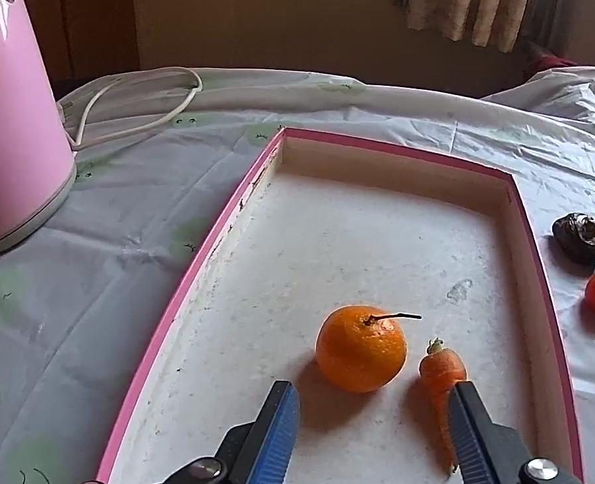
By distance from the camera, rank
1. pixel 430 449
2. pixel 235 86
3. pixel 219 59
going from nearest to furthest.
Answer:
pixel 430 449
pixel 235 86
pixel 219 59

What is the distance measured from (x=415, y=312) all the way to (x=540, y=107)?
2.153 feet

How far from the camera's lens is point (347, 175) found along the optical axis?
1.023 ft

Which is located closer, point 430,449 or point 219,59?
point 430,449

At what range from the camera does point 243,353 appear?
0.20m

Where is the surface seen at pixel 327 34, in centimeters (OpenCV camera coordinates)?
(7.1, -68.3, 120.7)

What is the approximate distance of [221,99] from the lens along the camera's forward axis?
0.42 metres

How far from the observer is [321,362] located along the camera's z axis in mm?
172

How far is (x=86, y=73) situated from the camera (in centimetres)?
125.4

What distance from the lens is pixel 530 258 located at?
0.726ft

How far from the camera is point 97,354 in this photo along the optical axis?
19.9 centimetres

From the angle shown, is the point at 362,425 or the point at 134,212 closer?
the point at 362,425

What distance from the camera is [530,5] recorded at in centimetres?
87.7

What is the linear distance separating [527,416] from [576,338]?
0.252ft

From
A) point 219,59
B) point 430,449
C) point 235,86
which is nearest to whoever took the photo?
point 430,449

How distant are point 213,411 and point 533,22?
49.47 inches

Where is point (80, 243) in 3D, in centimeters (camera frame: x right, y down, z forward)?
(-16.2, -0.2, 27.0)

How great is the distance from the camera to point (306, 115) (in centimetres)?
39.9

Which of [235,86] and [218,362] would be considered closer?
[218,362]

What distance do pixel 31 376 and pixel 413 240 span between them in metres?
0.26

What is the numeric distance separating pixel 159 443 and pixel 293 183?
206 mm

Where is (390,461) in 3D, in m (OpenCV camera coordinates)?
(0.037, 0.095, 0.153)

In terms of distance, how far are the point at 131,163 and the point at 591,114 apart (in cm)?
68.6
